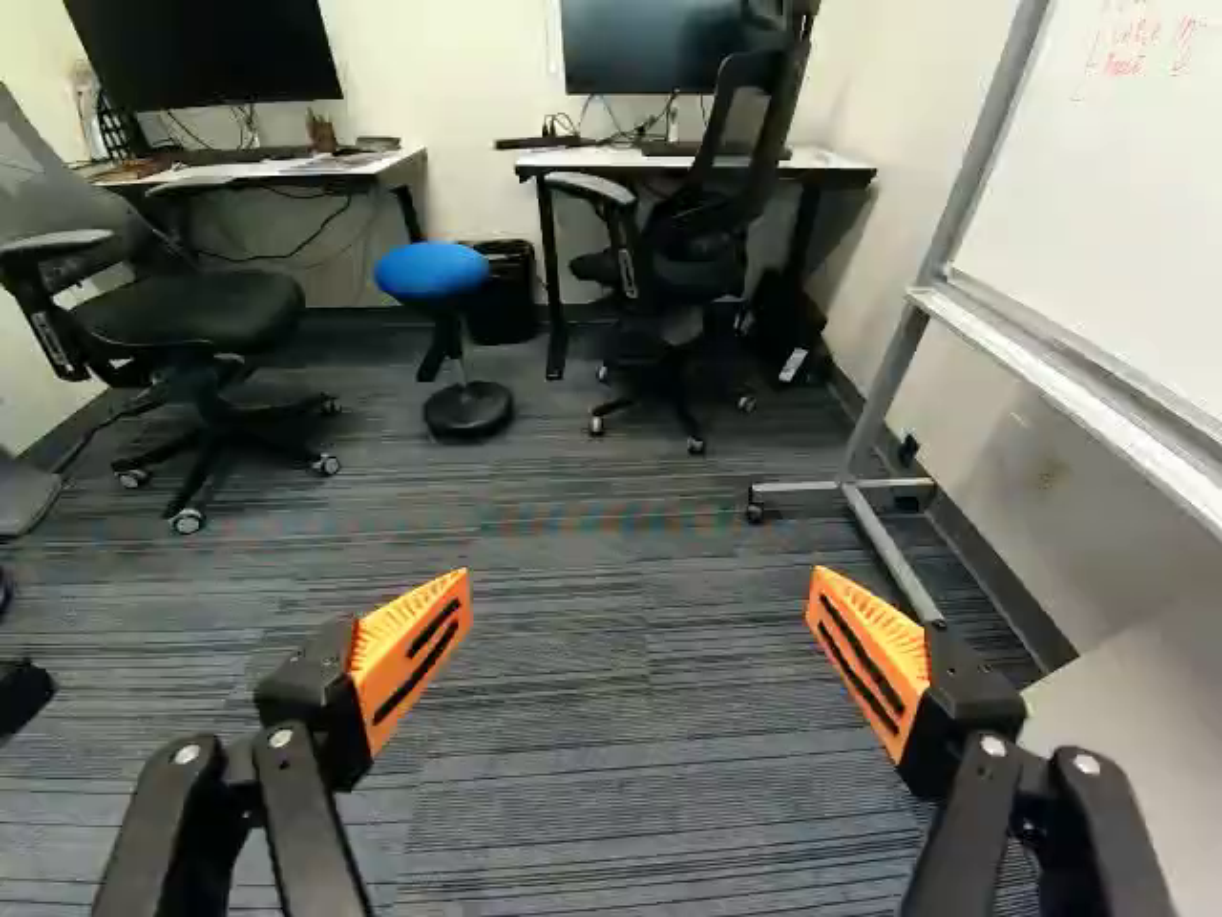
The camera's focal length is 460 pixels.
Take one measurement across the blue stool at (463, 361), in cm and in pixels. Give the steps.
Physical size ≈ 61.1 cm
Endpoints: (422, 244), (489, 435)
Size in the image = sqrt((489 - 422)^2 + (435 - 244)^2) = 202 px
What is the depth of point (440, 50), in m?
1.668
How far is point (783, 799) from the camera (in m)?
0.824
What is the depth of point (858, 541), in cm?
129.1
